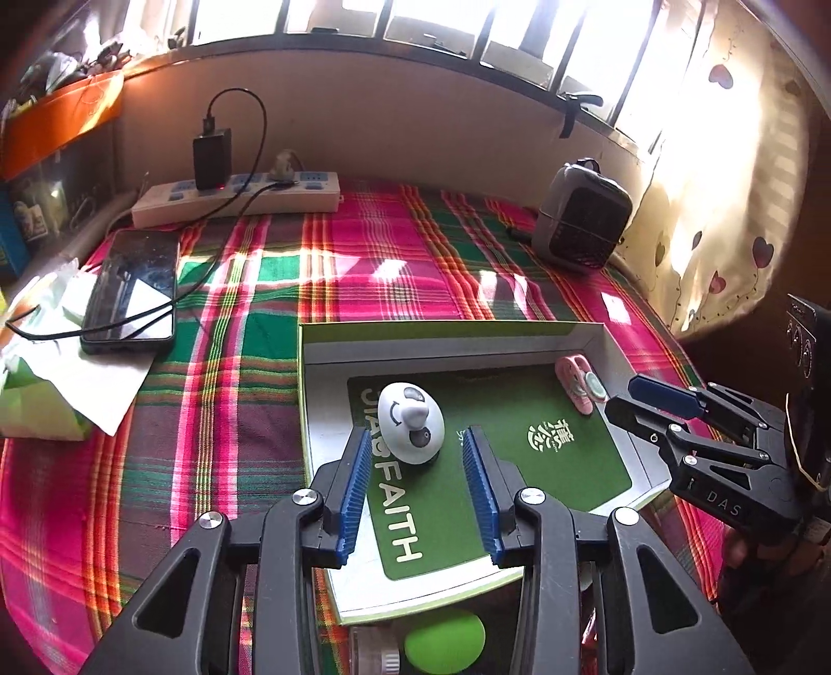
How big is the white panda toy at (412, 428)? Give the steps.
Real span ≈ 4.5 cm
Edges: (401, 382), (421, 464)
Span in the image = √((421 − 401)² + (464 − 382)²) = 84 px
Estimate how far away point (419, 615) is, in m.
0.09
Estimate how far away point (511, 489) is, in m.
0.08
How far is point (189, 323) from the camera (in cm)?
18.8
